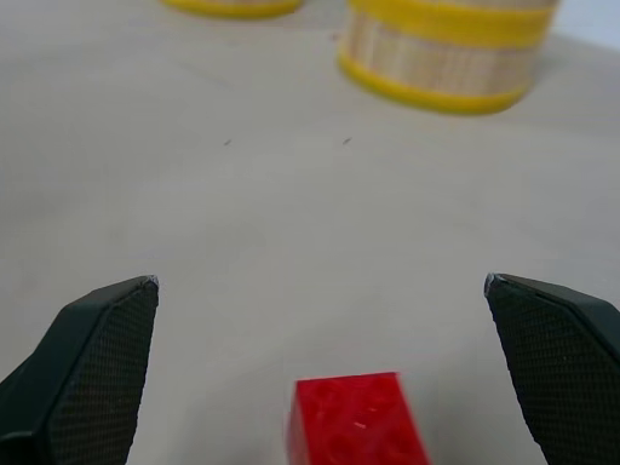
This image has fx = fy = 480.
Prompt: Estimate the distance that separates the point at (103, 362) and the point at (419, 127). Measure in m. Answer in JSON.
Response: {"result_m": 0.288}

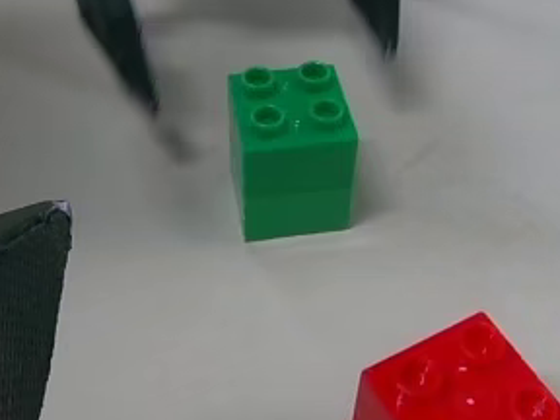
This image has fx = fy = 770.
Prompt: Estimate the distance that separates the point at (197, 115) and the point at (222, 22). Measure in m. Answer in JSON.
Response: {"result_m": 0.048}

